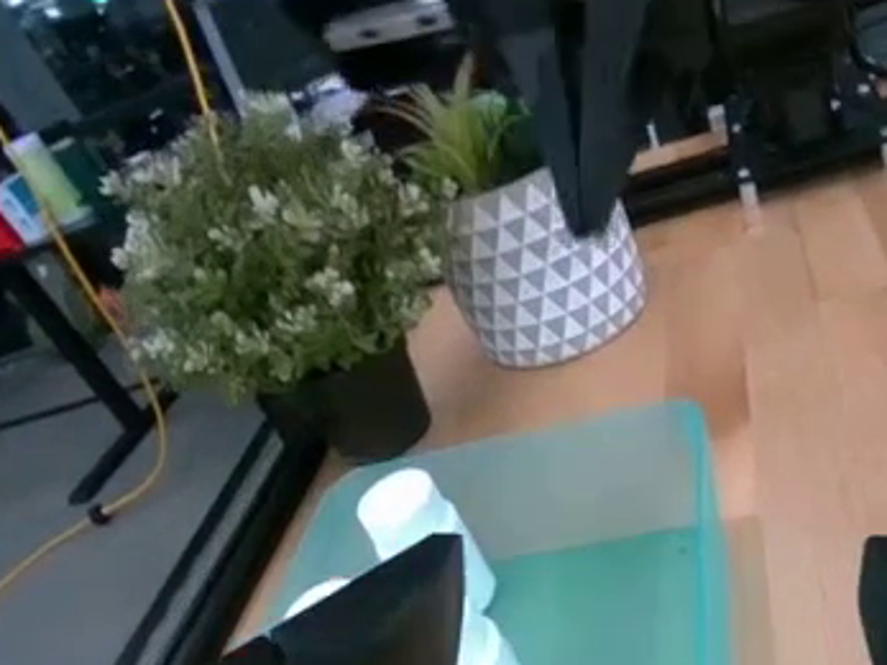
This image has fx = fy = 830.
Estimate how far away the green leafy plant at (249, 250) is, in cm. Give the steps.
Actual size: about 17.3 cm
Edge pixels: (126, 282), (441, 201)
Size in the image = sqrt((441 - 126)^2 + (282 - 201)^2) = 325 px
Distance = focal length * actual size / size in the image = 830 * 17.3 / 325 = 44.2 cm
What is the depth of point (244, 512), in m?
0.513
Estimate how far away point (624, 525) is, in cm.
39.9
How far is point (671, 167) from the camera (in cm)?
72.7
